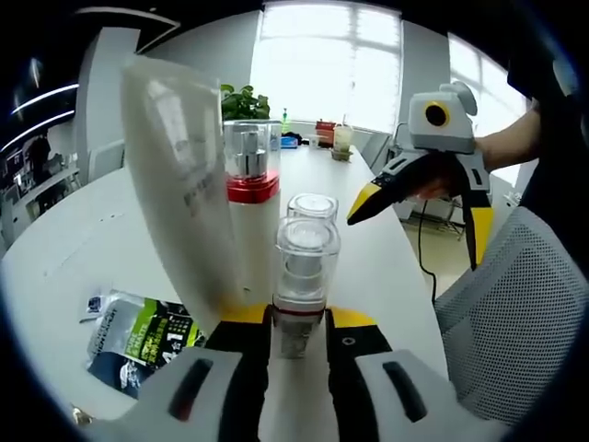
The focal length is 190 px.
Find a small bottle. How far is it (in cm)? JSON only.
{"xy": [307, 241], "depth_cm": 7.9}
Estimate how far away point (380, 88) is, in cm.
170.5
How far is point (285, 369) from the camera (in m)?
0.124
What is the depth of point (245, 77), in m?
1.849
